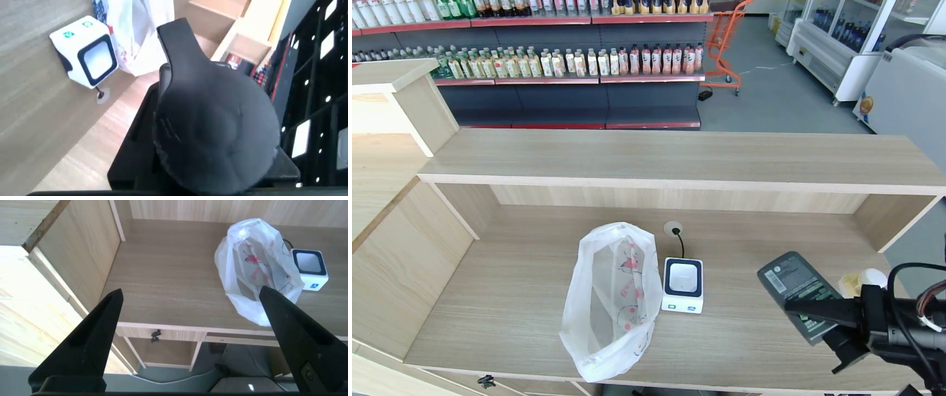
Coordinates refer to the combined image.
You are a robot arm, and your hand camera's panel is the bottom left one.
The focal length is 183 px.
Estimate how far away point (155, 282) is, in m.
0.543
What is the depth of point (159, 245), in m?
0.636
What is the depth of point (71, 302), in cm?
39.2
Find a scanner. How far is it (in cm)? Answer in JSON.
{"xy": [309, 268], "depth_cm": 50.6}
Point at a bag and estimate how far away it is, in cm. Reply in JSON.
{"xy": [258, 265], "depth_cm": 57.0}
